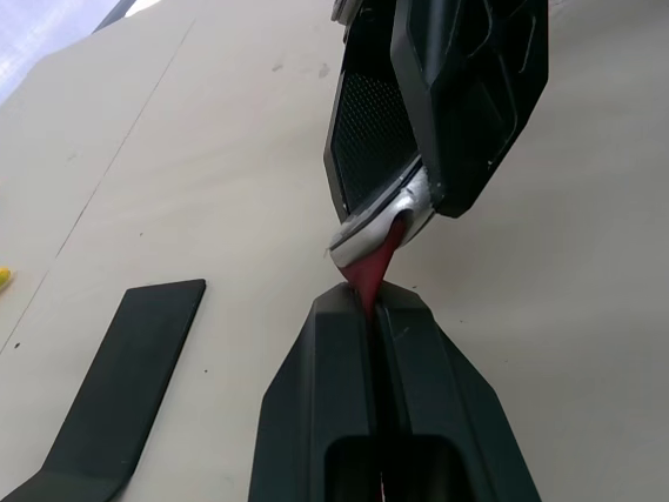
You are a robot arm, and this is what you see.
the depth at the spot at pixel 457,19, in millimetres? Its depth is about 76 mm.
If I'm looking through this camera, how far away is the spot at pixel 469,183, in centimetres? Depth: 7.8 cm.
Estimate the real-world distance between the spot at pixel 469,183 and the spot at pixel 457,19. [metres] approx 0.027 m
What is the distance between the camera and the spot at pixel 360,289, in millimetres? Roughly 81 mm from the viewpoint.
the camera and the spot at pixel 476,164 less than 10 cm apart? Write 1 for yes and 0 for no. 1
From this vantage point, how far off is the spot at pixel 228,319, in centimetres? Looks like 24.8 cm.
